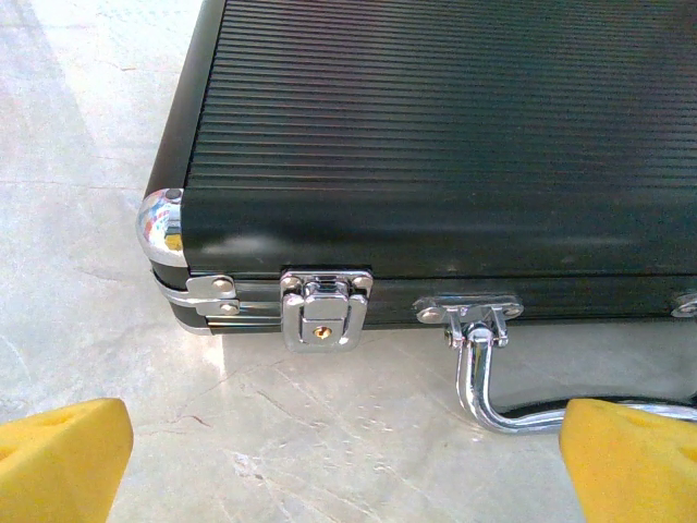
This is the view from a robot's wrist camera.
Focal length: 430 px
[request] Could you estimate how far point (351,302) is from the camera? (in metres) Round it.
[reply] 0.13
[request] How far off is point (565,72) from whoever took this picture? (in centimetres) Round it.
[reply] 17
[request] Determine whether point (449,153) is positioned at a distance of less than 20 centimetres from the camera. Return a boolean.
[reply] true
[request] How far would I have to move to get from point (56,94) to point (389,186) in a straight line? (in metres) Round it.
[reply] 0.23
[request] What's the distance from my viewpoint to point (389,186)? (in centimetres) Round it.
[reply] 12
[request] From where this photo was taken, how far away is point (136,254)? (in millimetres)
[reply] 181
